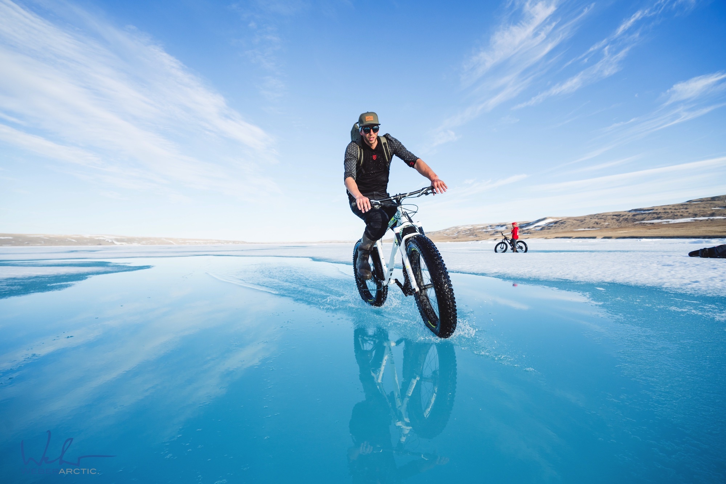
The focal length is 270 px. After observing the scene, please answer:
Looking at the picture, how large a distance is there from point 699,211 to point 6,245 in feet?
512

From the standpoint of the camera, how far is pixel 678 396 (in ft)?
6.18

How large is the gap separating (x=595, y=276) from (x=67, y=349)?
10065 millimetres

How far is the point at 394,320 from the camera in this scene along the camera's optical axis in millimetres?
3906

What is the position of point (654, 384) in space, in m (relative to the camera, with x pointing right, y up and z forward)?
(2.22, -1.08, 2.05)

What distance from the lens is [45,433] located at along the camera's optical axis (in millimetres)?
1719

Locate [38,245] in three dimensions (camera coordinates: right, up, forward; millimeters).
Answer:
(-80295, -853, 66750)

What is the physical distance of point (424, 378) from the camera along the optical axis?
2303 millimetres

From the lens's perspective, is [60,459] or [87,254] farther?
[87,254]

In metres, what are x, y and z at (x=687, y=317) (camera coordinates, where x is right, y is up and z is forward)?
(4.22, -0.98, 3.51)

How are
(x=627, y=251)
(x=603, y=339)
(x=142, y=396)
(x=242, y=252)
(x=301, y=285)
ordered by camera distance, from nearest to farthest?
(x=142, y=396), (x=603, y=339), (x=301, y=285), (x=627, y=251), (x=242, y=252)

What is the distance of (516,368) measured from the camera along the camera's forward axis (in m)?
2.41

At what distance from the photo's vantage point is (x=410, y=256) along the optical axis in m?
3.58

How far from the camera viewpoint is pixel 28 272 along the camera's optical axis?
1000cm

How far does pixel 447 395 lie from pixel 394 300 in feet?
10.5

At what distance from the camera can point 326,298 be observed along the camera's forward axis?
523 cm

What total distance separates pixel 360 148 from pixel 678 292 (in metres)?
6.25

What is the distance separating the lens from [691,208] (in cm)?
6159

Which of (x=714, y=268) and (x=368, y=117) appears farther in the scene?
(x=714, y=268)

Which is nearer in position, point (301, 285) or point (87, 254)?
point (301, 285)

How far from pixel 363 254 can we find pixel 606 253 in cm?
1433

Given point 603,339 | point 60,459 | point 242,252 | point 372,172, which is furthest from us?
point 242,252

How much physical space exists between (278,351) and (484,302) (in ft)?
11.9
